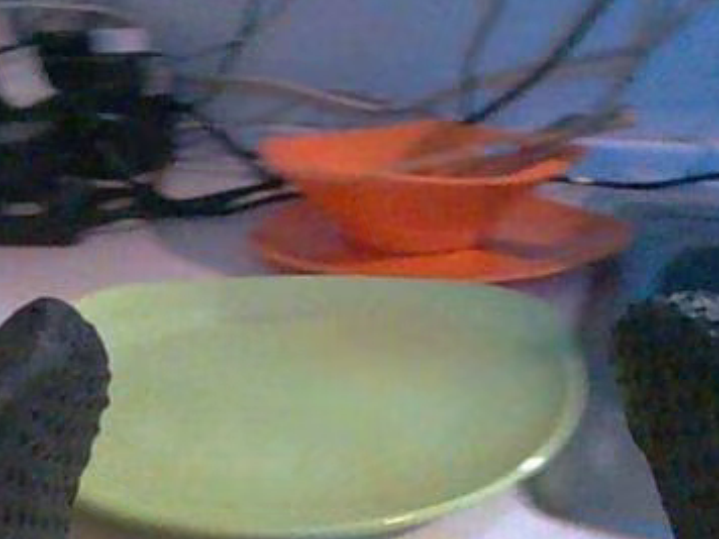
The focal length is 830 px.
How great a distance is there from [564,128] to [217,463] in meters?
0.337

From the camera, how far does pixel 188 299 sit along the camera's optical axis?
409 mm

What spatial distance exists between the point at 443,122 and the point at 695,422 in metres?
0.507

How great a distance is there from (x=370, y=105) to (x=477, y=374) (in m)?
0.403

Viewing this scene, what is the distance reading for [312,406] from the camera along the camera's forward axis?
32.9cm

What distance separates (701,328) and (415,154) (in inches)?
19.12

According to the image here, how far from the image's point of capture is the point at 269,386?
0.345 m

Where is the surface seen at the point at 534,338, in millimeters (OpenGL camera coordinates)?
(73, -30, -354)

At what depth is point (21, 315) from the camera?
0.297ft

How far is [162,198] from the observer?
1.951 ft

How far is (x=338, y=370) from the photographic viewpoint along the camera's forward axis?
0.354 metres

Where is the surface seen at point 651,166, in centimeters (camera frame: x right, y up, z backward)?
(21.6, 7.6, -62.9)

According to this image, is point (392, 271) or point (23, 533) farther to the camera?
point (392, 271)

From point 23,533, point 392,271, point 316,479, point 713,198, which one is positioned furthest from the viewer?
point 713,198

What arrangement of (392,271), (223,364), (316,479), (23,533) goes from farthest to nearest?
1. (392,271)
2. (223,364)
3. (316,479)
4. (23,533)

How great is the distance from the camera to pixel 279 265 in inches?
18.84

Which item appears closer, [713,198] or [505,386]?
[505,386]

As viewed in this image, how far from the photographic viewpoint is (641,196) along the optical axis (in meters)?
0.605

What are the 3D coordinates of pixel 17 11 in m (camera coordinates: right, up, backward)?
(-0.347, 0.261, -0.800)

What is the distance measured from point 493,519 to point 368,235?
0.233 m

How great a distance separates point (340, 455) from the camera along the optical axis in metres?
0.292

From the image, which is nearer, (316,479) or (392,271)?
(316,479)

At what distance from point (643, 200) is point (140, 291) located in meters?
0.373
